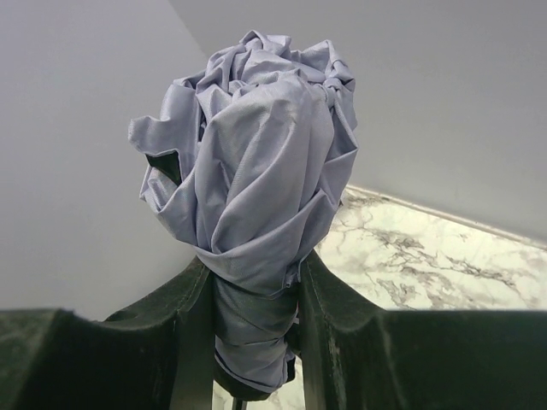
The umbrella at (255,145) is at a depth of 9 centimeters.
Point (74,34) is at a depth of 59 centimeters.
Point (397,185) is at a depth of 67 centimeters.
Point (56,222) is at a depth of 65 centimeters.
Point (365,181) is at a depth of 73 centimeters.
